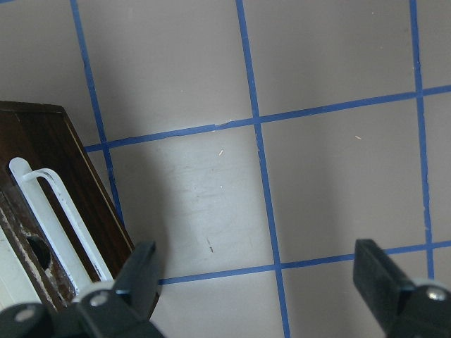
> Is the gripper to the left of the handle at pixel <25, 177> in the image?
No
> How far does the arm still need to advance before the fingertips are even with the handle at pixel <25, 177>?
Around 18.8 cm
